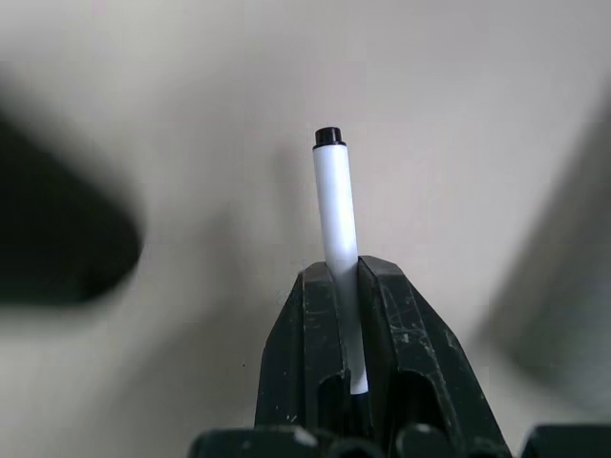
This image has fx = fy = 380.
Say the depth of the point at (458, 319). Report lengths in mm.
123
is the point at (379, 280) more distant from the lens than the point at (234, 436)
yep
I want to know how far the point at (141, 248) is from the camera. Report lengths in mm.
143
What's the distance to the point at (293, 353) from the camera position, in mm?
66
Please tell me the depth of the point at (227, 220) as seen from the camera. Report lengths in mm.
136
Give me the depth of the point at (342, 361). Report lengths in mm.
62
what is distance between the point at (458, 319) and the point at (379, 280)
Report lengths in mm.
58
